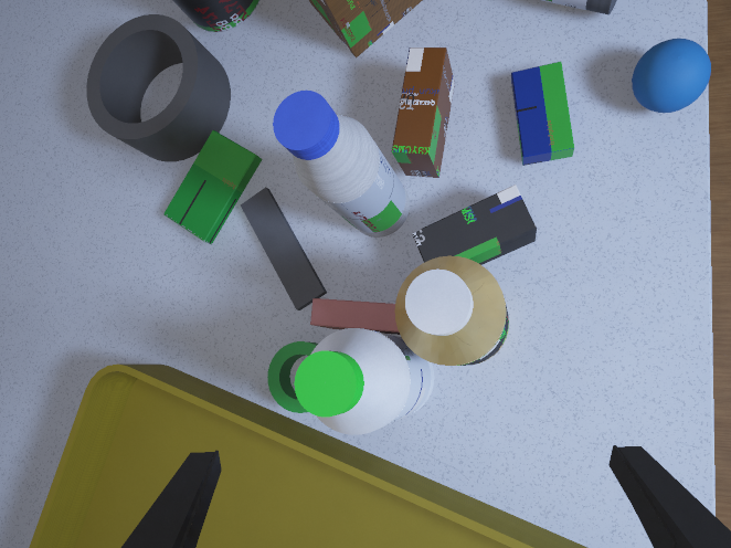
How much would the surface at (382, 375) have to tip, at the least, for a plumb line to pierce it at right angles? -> 62 deg.
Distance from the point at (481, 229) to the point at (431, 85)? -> 4 in.
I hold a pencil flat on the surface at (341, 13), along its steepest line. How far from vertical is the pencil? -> 0 deg.
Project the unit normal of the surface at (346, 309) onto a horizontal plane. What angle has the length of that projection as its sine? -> 0 deg.
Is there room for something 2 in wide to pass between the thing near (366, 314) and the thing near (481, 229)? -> Nope.
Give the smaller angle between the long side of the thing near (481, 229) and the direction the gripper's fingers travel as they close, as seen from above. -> 21 deg.
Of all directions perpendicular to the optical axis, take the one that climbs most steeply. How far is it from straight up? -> 71 deg.
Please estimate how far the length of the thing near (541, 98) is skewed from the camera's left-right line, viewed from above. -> 85 deg.
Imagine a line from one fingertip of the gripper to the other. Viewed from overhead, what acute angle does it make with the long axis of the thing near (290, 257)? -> 60 deg.
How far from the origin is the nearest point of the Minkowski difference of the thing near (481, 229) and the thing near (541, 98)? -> 1 in.
